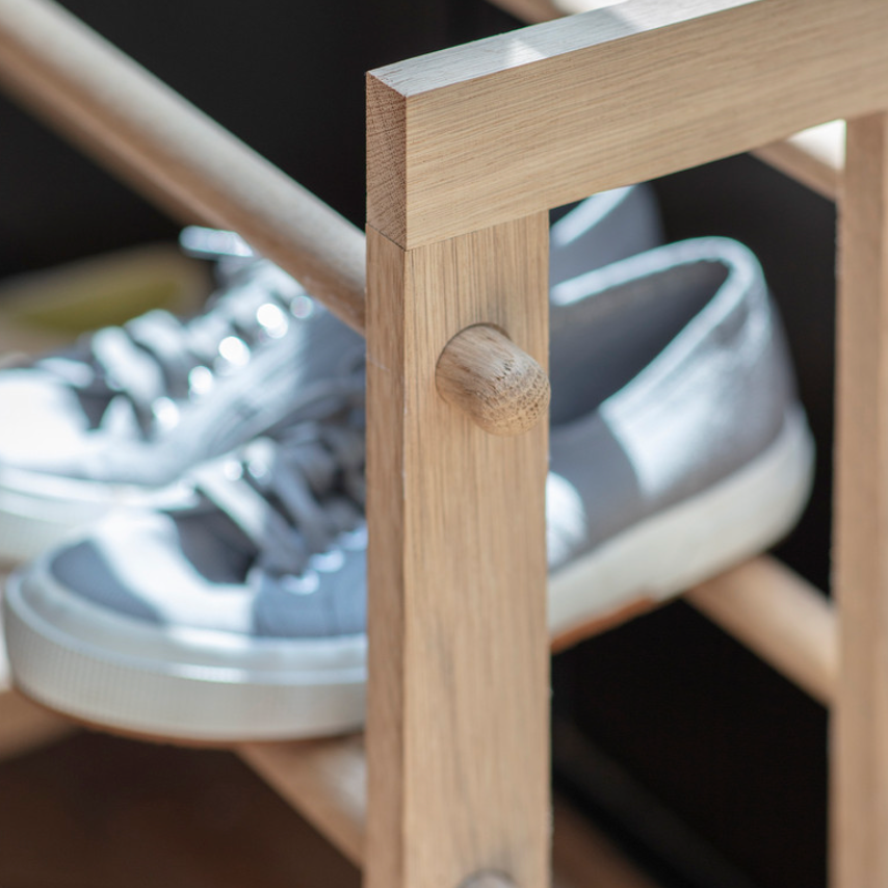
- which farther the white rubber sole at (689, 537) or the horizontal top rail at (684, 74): white rubber sole
